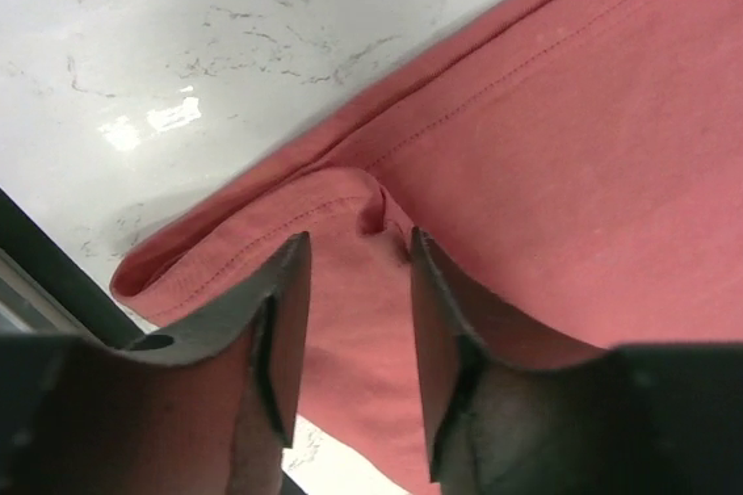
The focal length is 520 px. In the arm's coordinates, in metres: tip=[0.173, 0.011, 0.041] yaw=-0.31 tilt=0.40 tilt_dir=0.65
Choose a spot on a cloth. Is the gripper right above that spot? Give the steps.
Cloth: pixel (582, 143)
Going straight down, the gripper lands at: (336, 189)
Offset right in the picture ≈ 0.092 m
Offset up in the picture ≈ 0.007 m
Picture right, in the arm's axes = (cos(yaw), sin(yaw)) = (cos(-0.31), sin(-0.31)) = (0.952, -0.305)
Picture up, in the arm's axes = (-sin(yaw), cos(yaw)) = (0.305, 0.952)
Move = offset right × picture right + offset up × picture up = 0.092 × (0.952, -0.305) + 0.007 × (0.305, 0.952) = (0.090, -0.021) m
Target = tip + move = (0.173, 0.011) + (0.090, -0.021) = (0.263, -0.010) m
Length of the move = √(0.090² + (-0.021)²) = 0.092 m
Lined up (within 0.02 m)? 0.092 ≥ 0.02, so no
